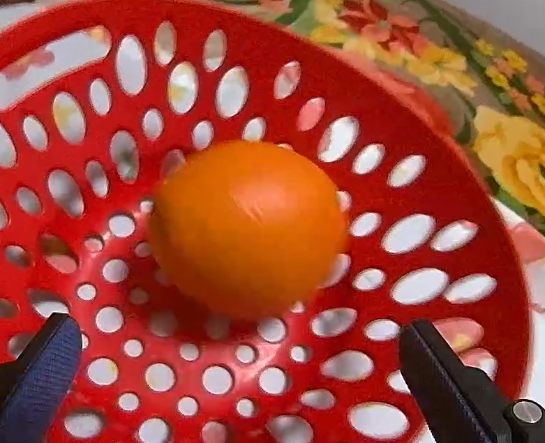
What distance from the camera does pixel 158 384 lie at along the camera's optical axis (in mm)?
191

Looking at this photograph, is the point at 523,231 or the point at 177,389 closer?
the point at 177,389

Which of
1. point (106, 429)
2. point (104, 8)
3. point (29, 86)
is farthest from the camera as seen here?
point (29, 86)

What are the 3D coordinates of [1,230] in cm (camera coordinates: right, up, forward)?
(-12.1, -0.5, 16.6)

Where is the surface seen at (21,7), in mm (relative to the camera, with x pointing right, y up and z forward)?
(-242, 207, 327)

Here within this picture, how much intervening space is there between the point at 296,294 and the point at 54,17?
0.552 ft

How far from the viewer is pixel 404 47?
90.4cm

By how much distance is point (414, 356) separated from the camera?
101 mm

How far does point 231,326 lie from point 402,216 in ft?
0.331

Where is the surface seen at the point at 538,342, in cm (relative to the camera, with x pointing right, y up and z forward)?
(17.8, -8.2, 23.9)

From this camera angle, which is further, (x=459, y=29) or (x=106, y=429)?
(x=459, y=29)

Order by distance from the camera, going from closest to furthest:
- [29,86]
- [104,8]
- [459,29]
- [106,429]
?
[106,429], [104,8], [29,86], [459,29]

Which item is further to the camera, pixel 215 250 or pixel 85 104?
pixel 85 104

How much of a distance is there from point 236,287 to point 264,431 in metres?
0.066

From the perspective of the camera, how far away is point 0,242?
0.163m

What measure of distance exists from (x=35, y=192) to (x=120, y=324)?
0.078 m

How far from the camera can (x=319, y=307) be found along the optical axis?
0.721ft

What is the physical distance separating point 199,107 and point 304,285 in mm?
114

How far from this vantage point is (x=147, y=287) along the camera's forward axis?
0.705ft

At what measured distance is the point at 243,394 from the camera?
0.196 meters

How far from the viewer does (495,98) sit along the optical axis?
0.875m

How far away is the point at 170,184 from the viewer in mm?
174

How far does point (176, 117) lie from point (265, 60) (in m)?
0.058
